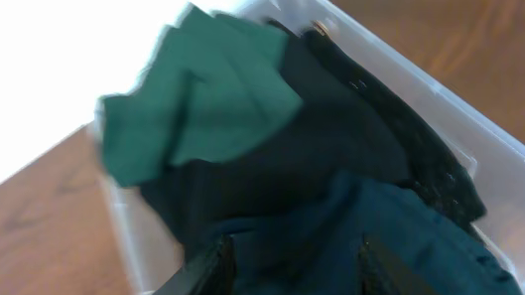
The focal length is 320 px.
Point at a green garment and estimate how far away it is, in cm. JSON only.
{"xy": [212, 101], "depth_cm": 26.3}
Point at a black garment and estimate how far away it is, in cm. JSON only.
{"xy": [442, 185], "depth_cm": 23.6}
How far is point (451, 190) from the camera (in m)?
0.23
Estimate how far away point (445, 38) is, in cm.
43.8
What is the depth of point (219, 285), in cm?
8.0
